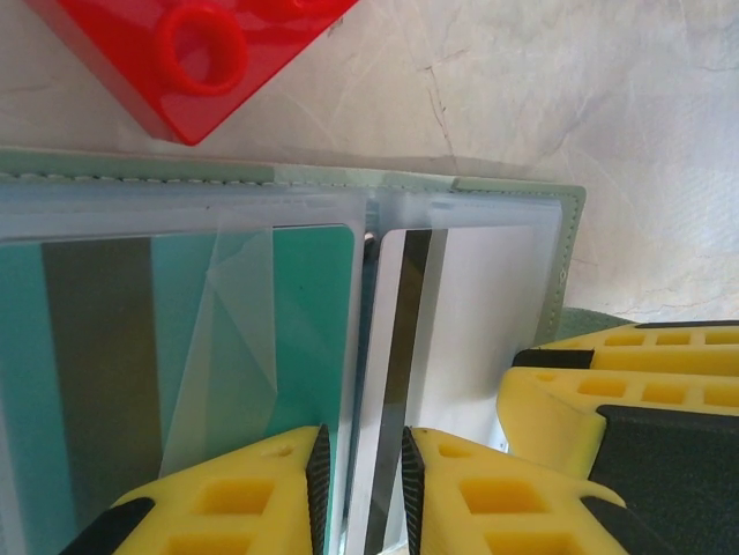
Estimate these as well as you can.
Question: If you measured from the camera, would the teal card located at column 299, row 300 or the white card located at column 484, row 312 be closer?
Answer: The teal card.

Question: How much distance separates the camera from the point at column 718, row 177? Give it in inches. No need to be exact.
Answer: 8 in.

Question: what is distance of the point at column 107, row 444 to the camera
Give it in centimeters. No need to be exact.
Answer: 7 cm.

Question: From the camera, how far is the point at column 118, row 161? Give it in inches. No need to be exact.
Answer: 3 in.

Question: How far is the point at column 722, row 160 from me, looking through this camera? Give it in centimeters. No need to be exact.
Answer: 21 cm.

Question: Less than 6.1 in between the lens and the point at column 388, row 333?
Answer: Yes.

